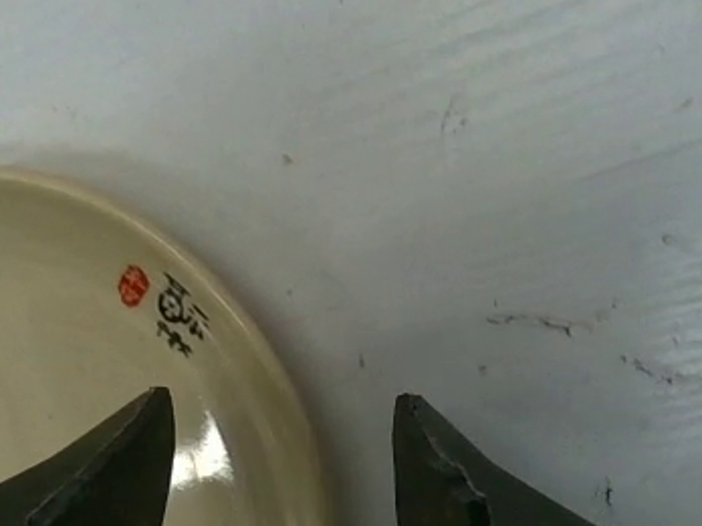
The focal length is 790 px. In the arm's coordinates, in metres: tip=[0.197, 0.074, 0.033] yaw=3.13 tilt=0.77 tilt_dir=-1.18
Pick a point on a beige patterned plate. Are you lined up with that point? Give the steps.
Beige patterned plate: pixel (33, 355)
Where the gripper would land if lowered straight down: (298, 402)
Gap right in the picture: about -0.070 m
Gap up in the picture: about 0.002 m
Picture right, in the arm's axes = (cos(yaw), sin(yaw)) = (cos(3.13), sin(3.13)) = (-1.000, 0.012)
Picture up, in the arm's axes = (-sin(yaw), cos(yaw)) = (-0.012, -1.000)
Move = gap right * picture right + gap up * picture up = -0.070 * (-1.000, 0.012) + 0.002 * (-0.012, -1.000) = (0.070, -0.003) m
New position = tip + move = (0.197, 0.074) + (0.070, -0.003) = (0.267, 0.071) m
Length of the move = sqrt(0.070^2 + (-0.003)^2) = 0.070 m
Lined up (within 0.02 m)? 0.070 >= 0.02, so no
